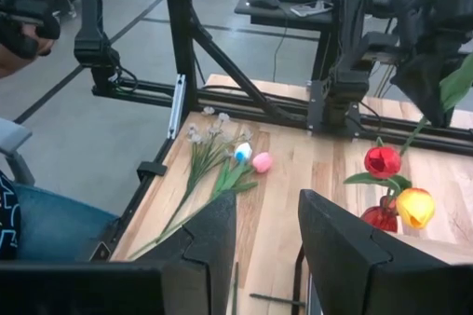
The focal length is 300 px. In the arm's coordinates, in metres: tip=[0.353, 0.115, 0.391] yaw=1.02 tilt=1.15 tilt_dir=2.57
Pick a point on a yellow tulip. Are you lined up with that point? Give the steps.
Yellow tulip: at (415, 203)
Where the gripper would land if lowered straight down: below the image
Offset right in the image ~ 0.156 m
Offset up in the image ~ 0.095 m
Image right, in the arm's axes = (cos(yaw), sin(yaw)) = (cos(1.02), sin(1.02)) = (0.523, 0.852)
Image up, in the arm's axes = (-sin(yaw), cos(yaw)) = (-0.852, 0.523)
Move = offset right * image right + offset up * image up = 0.156 * (0.523, 0.852) + 0.095 * (-0.852, 0.523) = (0.001, 0.183) m
Target = tip + move = (0.353, 0.115) + (0.001, 0.183) = (0.354, 0.298) m
Length of the move = sqrt(0.001**2 + 0.183**2) = 0.183 m
Lined up (within 0.02 m)? 0.183 >= 0.02, so no
